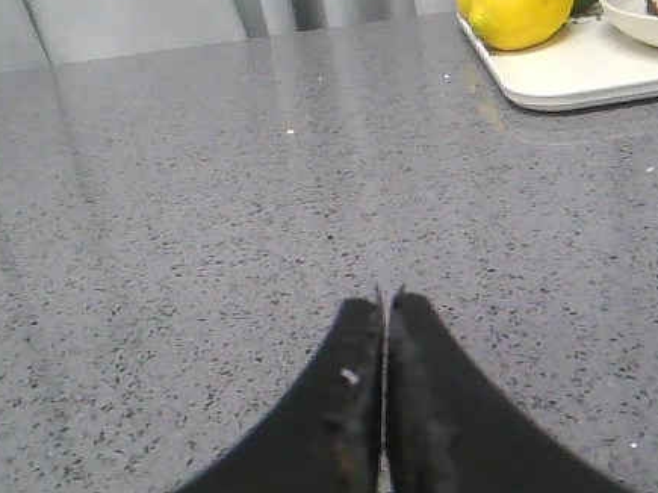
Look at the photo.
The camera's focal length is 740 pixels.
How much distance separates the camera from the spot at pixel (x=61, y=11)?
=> I'd estimate 65.6 cm.
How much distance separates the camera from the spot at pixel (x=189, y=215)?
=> I'd estimate 36.8 cm.
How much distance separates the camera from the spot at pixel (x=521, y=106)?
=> I'd estimate 41.8 cm.
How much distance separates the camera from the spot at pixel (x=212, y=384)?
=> I'd estimate 25.1 cm.
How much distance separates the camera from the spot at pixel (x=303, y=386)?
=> I'd estimate 9.3 cm.
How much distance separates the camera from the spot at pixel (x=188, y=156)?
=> I'd estimate 44.2 cm.
